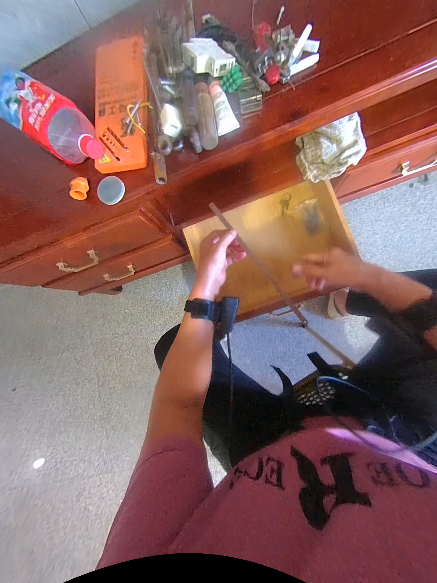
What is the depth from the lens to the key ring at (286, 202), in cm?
62.1
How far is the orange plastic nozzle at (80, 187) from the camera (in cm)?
35.9
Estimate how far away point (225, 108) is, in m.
0.316
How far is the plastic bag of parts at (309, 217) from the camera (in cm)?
60.2
